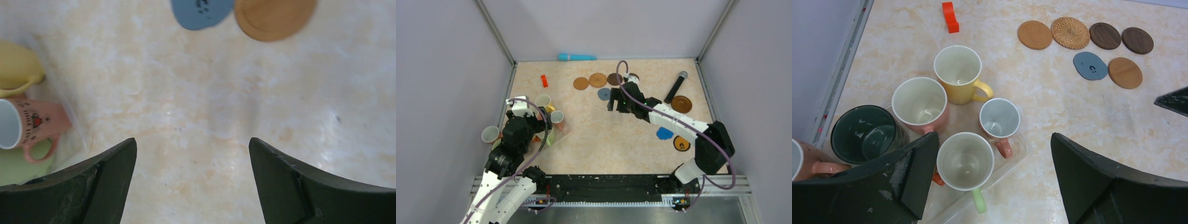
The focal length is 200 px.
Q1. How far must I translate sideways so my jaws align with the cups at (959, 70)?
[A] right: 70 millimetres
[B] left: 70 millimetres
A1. [B] left: 70 millimetres

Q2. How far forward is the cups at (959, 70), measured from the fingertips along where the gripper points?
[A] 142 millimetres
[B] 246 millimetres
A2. [B] 246 millimetres

